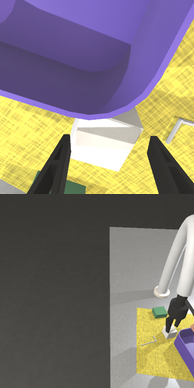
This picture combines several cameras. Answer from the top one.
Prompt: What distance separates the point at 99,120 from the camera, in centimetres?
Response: 12.5 centimetres

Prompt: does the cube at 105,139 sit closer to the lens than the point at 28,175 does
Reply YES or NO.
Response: YES

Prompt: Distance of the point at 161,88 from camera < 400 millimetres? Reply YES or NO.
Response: YES

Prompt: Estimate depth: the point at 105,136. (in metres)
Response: 0.131 metres

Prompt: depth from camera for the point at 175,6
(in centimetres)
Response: 8.2 centimetres

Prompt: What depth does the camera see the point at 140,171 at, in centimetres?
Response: 20.9 centimetres

